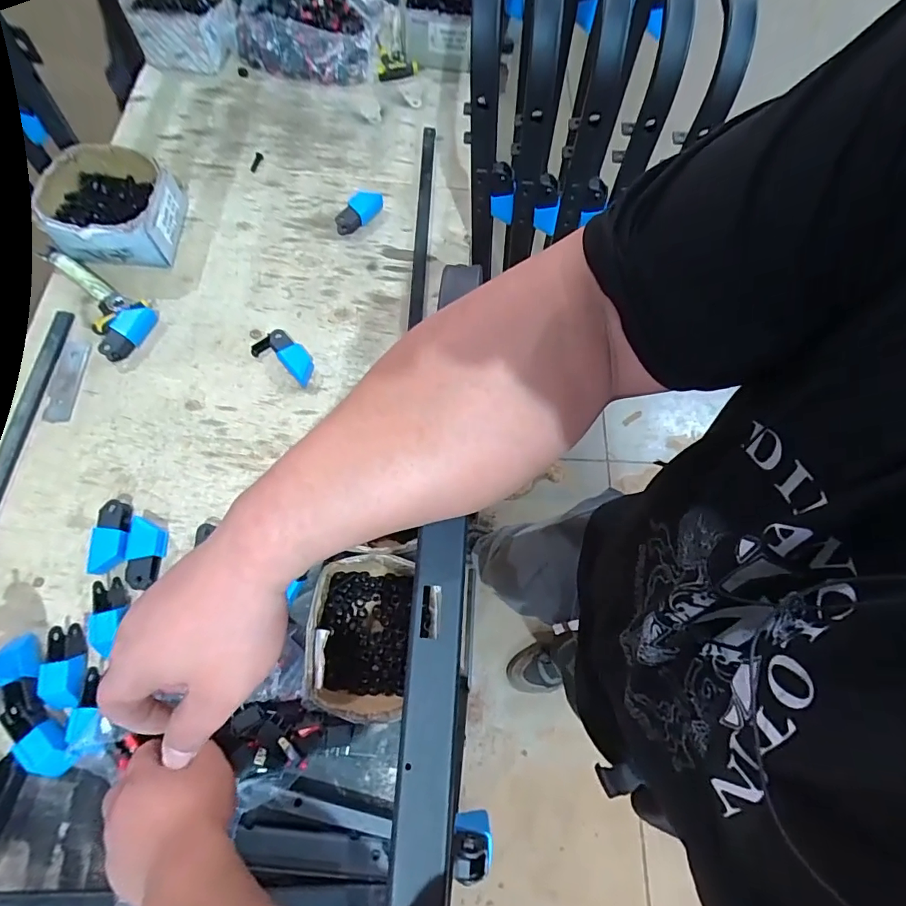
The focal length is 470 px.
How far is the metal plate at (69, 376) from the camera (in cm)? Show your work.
Edge pixels: (77, 339), (53, 423)
Physical size ≈ 12.3 cm
Size in the image = √((77 − 53)² + (423 − 339)²) = 87 px
Depth = focal length × physical size / size in the image = 470 × 12.3 / 87 = 66.4 cm
